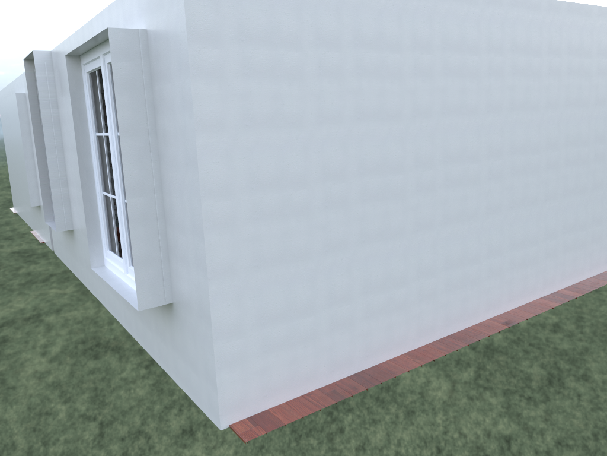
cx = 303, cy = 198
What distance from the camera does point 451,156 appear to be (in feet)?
14.8

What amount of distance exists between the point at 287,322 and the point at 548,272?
3.28 metres

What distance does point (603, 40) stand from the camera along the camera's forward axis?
5712mm

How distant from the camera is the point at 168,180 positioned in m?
3.69

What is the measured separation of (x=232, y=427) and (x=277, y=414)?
0.33 meters

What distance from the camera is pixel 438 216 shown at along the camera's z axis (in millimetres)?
4489

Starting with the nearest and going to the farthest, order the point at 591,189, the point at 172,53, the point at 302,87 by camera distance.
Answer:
1. the point at 172,53
2. the point at 302,87
3. the point at 591,189

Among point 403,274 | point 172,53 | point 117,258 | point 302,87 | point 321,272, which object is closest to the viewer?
point 172,53

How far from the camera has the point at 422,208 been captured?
437cm

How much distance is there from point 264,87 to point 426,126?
155 centimetres

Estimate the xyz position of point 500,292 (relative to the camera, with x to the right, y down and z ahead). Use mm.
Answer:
(1916, 911, 5103)

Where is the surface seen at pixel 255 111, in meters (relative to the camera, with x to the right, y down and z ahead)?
(-0.31, -0.56, 3.40)

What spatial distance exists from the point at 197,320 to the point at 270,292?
0.53 meters

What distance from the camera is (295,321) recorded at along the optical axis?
12.3 feet

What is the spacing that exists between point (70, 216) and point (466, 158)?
514 cm

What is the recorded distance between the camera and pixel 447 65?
437cm

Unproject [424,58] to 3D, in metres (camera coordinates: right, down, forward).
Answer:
(0.97, -1.12, 4.21)

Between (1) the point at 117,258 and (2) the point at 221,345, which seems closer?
(2) the point at 221,345

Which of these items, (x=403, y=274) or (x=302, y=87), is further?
(x=403, y=274)

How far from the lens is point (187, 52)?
312cm

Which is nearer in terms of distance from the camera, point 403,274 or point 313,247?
point 313,247

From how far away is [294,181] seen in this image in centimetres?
362

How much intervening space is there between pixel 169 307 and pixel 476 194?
2.84 m
